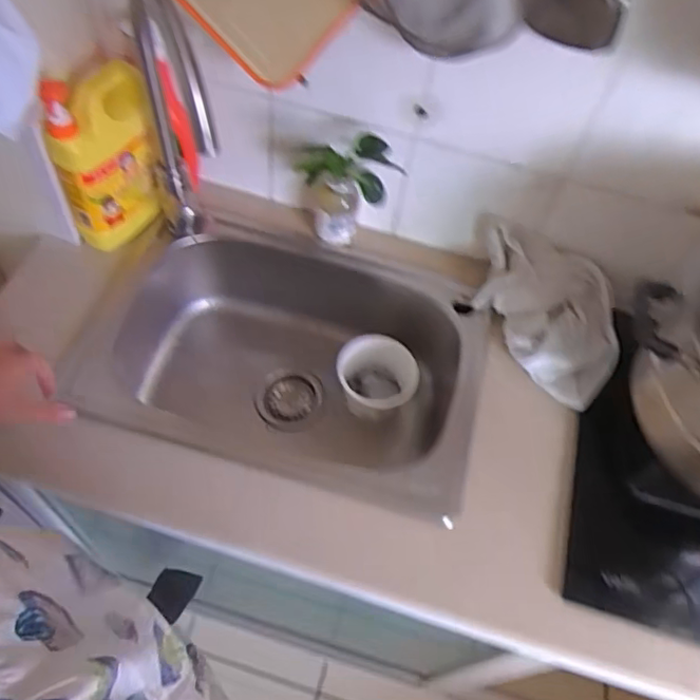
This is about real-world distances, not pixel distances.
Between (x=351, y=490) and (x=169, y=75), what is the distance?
0.573m

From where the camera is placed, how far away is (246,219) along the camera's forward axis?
0.952 meters

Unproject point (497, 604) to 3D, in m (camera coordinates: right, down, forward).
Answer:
(0.161, 0.278, 0.680)

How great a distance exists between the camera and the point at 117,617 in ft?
1.235

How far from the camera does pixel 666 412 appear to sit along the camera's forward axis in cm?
71.7

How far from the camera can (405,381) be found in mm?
925

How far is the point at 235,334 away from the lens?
1072 mm

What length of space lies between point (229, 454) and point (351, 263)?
34.6cm

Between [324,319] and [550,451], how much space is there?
0.420 meters

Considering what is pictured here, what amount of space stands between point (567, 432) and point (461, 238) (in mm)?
315

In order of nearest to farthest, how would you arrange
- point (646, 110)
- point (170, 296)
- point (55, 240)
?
point (646, 110)
point (55, 240)
point (170, 296)

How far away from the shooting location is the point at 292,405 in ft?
3.306

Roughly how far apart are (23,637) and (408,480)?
0.510 m

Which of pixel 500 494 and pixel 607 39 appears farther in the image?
pixel 500 494

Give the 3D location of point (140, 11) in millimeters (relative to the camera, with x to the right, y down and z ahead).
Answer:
(-215, -348, 641)

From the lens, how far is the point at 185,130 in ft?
2.909

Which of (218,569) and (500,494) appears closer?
(500,494)

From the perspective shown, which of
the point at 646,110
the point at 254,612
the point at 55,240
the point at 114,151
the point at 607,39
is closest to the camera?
the point at 607,39

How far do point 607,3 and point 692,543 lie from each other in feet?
2.059

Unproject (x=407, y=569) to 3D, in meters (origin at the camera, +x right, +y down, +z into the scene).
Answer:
(0.065, 0.249, 0.706)

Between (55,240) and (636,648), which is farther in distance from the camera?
(55,240)

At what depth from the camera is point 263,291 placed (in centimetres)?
102.7

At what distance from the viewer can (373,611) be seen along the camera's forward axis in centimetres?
140.6
